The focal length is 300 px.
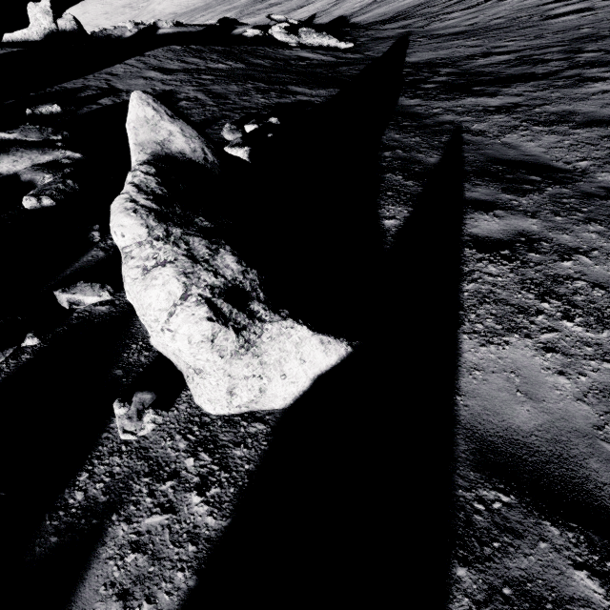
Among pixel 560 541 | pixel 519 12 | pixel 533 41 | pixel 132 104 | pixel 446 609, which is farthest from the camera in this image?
pixel 519 12

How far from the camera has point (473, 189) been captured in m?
5.32

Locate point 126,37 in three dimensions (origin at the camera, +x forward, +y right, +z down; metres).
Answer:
(30.19, -17.69, -26.46)

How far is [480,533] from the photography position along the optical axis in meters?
2.33

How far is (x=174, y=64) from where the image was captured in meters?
12.9

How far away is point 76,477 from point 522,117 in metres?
10.4

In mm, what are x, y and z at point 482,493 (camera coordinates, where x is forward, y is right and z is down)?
(2498, 1456, 1542)

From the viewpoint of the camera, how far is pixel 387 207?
198 inches

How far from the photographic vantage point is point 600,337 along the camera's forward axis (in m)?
3.29

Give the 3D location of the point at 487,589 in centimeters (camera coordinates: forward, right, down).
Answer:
(213, 128, 199)

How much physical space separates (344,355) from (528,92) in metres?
9.71

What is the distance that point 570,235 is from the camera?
4301 millimetres

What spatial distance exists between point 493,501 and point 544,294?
2.55m

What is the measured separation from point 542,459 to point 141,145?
454 centimetres

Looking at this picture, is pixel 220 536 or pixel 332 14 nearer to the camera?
pixel 220 536

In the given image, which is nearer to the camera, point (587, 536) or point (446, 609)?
point (446, 609)

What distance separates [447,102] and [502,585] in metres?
10.4

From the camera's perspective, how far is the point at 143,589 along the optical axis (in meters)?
2.20

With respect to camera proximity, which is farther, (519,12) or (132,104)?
(519,12)

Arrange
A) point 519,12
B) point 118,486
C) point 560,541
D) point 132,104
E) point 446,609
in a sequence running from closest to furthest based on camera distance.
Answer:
1. point 446,609
2. point 560,541
3. point 118,486
4. point 132,104
5. point 519,12

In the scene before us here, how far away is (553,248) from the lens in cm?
418

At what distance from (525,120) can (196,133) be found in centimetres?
786

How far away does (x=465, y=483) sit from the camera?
8.38ft
